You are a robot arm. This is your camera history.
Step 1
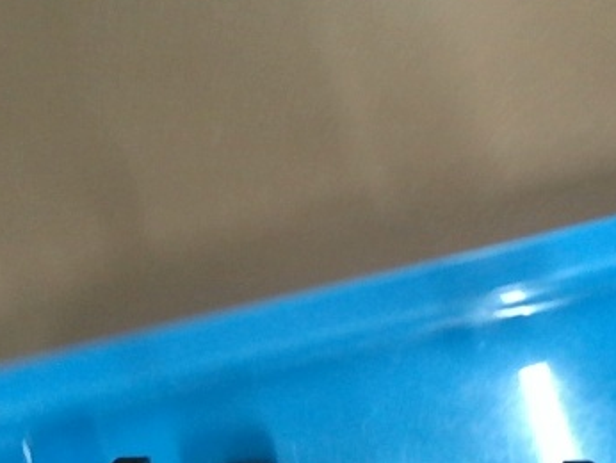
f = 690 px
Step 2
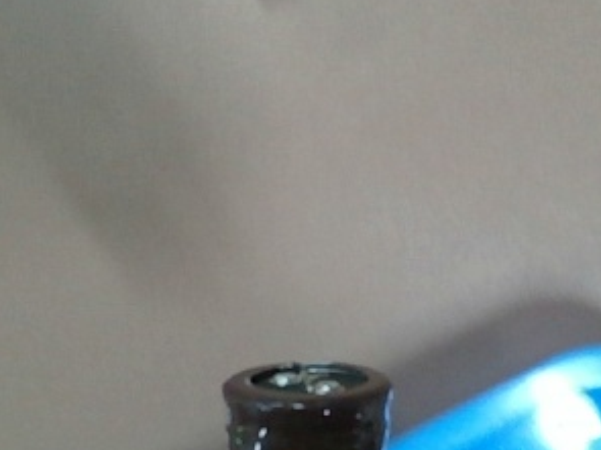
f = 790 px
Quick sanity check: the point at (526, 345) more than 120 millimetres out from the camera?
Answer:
Yes
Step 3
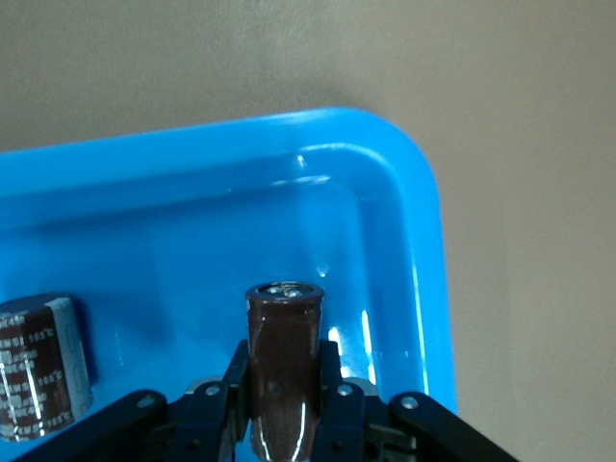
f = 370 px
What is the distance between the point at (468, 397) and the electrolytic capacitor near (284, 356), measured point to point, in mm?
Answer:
109 millimetres
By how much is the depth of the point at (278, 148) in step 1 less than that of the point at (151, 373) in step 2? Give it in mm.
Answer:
70 millimetres
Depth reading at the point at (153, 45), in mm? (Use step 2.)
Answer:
270 millimetres
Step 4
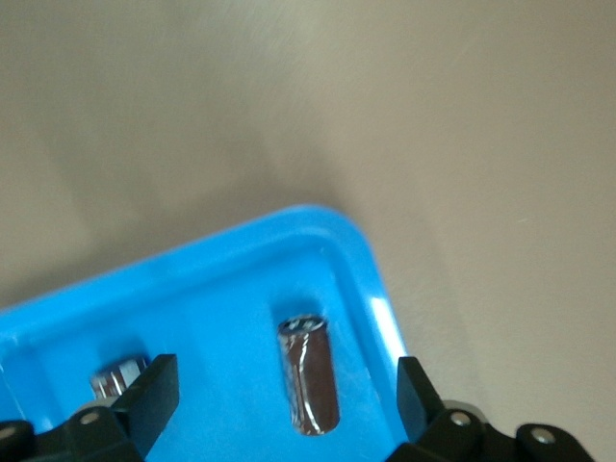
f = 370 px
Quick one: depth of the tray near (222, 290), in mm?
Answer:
227 millimetres
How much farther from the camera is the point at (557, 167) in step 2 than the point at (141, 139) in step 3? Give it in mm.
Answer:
161 millimetres
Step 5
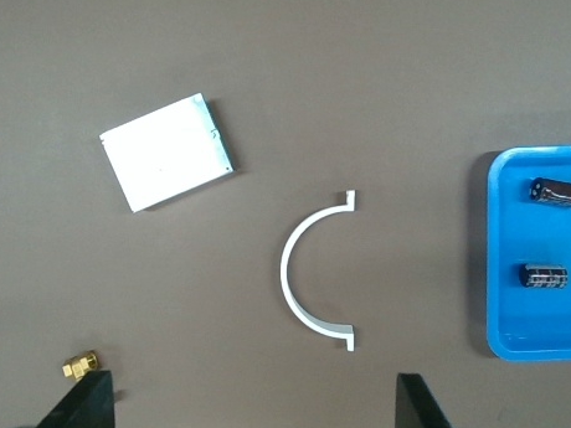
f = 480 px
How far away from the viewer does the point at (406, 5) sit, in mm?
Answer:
584 millimetres
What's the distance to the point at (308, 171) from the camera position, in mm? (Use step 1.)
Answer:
218 millimetres
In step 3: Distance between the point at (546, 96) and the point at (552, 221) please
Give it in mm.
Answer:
55 millimetres
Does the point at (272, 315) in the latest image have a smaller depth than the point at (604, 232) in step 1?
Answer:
No
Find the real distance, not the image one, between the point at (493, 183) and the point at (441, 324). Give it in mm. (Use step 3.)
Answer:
69 millimetres
